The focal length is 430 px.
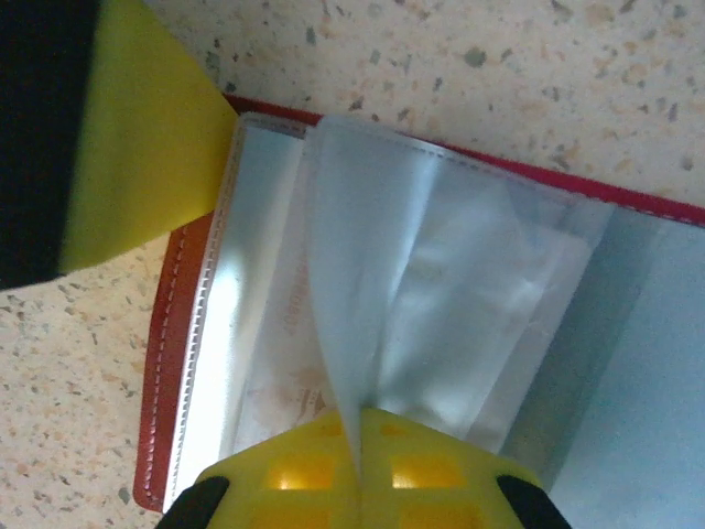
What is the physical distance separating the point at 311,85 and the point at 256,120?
0.01 metres

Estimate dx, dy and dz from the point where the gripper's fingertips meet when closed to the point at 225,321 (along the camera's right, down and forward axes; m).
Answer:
(-0.030, -0.023, 0.002)

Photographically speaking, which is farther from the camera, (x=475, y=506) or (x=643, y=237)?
(x=643, y=237)

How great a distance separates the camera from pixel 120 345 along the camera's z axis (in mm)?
106

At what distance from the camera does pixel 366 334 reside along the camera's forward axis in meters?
0.09

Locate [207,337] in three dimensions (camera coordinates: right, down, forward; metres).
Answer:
(-0.033, 0.016, 0.097)

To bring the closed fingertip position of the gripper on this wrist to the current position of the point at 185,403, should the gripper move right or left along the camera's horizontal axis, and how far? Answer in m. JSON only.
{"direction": "left", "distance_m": 0.042}

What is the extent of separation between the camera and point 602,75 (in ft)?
0.24

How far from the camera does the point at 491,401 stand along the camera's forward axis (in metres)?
0.09

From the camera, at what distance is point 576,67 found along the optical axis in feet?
0.24

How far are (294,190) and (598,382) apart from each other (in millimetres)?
73

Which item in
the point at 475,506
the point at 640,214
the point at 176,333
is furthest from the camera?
the point at 176,333

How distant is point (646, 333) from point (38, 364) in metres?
0.14

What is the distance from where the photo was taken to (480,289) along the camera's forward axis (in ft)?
0.28

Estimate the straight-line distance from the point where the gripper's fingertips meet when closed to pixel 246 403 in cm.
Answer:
2.7

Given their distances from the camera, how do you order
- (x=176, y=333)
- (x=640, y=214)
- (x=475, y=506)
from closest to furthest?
(x=475, y=506) < (x=640, y=214) < (x=176, y=333)

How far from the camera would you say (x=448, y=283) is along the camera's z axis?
8.6 cm

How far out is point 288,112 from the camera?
0.09m

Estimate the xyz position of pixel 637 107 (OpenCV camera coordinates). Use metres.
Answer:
(0.049, -0.028, 0.074)

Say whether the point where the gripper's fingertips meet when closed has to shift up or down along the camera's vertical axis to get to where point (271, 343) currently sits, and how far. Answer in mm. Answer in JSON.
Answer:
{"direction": "up", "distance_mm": 18}

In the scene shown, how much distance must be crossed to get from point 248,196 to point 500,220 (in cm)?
4.9

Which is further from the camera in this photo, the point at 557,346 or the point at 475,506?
the point at 557,346

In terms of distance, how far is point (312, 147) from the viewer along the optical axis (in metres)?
0.08

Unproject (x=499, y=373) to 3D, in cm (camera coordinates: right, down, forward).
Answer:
(3.0, 2.2, 8.9)

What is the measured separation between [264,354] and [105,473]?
6.5cm

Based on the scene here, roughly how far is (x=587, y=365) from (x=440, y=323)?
0.03m

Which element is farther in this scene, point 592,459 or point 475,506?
point 592,459
